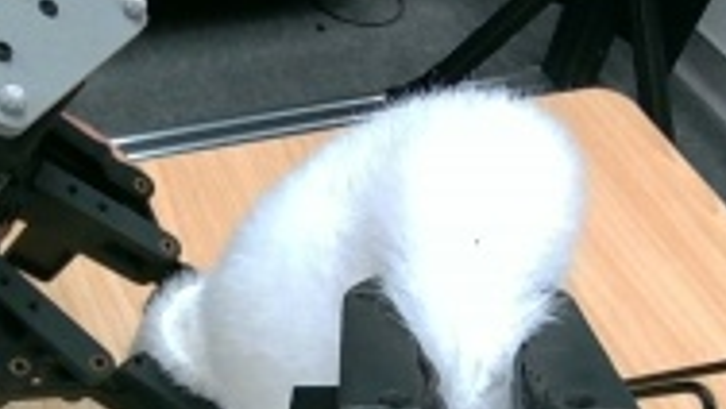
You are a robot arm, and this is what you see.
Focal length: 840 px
How far from the spot at (542,40) is the spot at (94,360)? Answer in metres.

~1.61 metres.

Tell me which of the spot at (418,380) and the spot at (94,360) is more distant from the lens.

The spot at (94,360).

is the camera less than 1.2 metres away from the spot at (252,179)

Yes.

I want to know how far the spot at (326,59) is from the camera. Answer in metres.

~1.60 metres.

